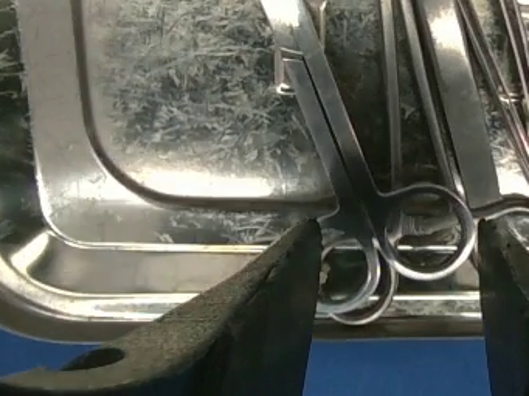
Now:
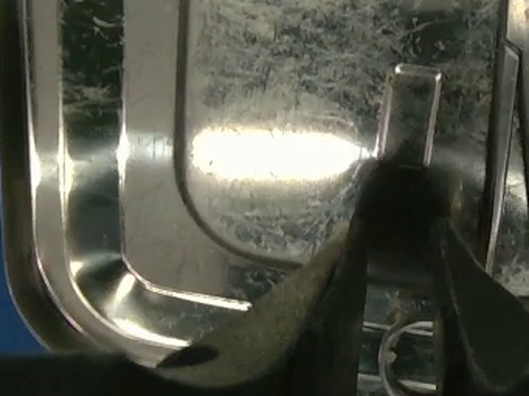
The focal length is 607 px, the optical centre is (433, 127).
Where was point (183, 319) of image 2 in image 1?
[113, 271]
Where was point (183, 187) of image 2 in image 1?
[95, 140]
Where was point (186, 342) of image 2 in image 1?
[119, 292]
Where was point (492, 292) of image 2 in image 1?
on the gripper
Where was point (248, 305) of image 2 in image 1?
[174, 244]
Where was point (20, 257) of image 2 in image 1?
out of view
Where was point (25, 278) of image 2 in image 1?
out of view
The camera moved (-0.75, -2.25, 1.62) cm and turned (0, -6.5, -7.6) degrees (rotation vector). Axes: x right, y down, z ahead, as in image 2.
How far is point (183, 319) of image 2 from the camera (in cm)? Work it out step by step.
Match in image 1: (113, 271)
Lens distortion: small
Corrected for the turn = (113, 271) rotated by (0, 6.5, 7.6) degrees = (181, 227)
Shift in y = 227 − 319 = -92 px
Pixels from centre = 227 − 127 = 100 px
Depth = (focal length × move down − pixels from centre × move ahead) / shift = (607 × (-2.25) − 100 × 1.62) / (-92) = (-1365.75 − 162) / (-92) = -1527.75 / (-92) = 16.6 cm
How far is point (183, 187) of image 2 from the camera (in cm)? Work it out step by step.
Match in image 1: (95, 140)
Lens distortion: small
Corrected for the turn = (95, 140) rotated by (0, 6.5, 7.6) degrees = (181, 101)
Shift in y = 101 − 187 = -86 px
Pixels from centre = 101 − 127 = -26 px
Depth = (focal length × move down − pixels from centre × move ahead) / shift = (607 × (-2.25) − (-26) × 1.62) / (-86) = (-1365.75 − (-42.12)) / (-86) = -1323.63 / (-86) = 15.4 cm
